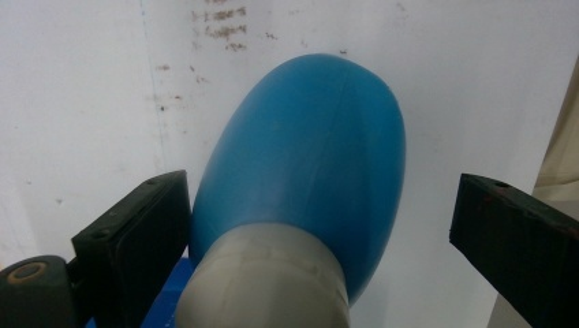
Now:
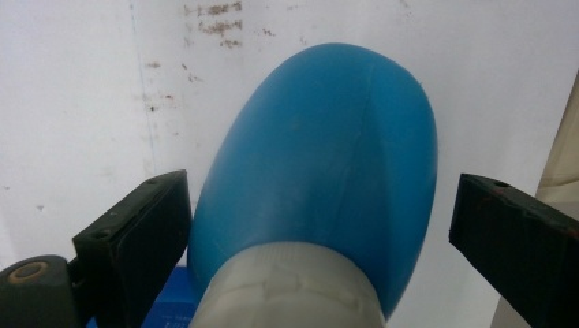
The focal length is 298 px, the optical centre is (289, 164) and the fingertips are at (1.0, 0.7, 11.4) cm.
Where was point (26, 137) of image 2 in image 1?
[46, 135]
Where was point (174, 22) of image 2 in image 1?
[182, 27]
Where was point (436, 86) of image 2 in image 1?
[432, 87]
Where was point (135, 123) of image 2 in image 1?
[147, 122]
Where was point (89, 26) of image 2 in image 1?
[103, 32]
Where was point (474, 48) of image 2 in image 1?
[469, 49]
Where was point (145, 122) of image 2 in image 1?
[156, 121]
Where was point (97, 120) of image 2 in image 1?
[111, 120]
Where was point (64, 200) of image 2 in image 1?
[81, 194]
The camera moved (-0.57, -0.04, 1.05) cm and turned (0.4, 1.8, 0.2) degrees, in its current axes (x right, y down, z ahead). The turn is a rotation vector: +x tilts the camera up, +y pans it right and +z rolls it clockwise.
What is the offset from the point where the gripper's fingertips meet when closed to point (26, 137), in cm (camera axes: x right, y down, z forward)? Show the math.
Match in image 1: (46, 135)
Lens distortion: small
With the camera's turn undone = (46, 135) rotated by (-0.4, -1.8, -0.2) degrees = (30, 137)
Shift in x = 30 − 26 = 4 px, too small to triangulate
Depth ≈ 23.7 cm
Right of the camera ≈ -21.2 cm
Down from the camera ≈ -2.2 cm
Offset = (right, down, depth) − fingertips = (-21.2, -2.2, 23.7) − (1.0, 0.7, 11.4) = (-22.2, -2.9, 12.3) cm
Is that point where the fingertips would close? no
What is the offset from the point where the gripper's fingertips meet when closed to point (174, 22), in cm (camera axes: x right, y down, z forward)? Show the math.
Match in image 1: (182, 27)
Lens distortion: small
With the camera's turn undone = (182, 27) rotated by (-0.4, -1.8, -0.2) degrees = (171, 28)
Shift in y = 28 − 22 = 6 px, too small to triangulate
Depth ≈ 19.9 cm
Right of the camera ≈ -7.8 cm
Down from the camera ≈ -9.6 cm
Offset = (right, down, depth) − fingertips = (-7.8, -9.6, 19.9) − (1.0, 0.7, 11.4) = (-8.8, -10.3, 8.5) cm
Is that point where the fingertips would close? no
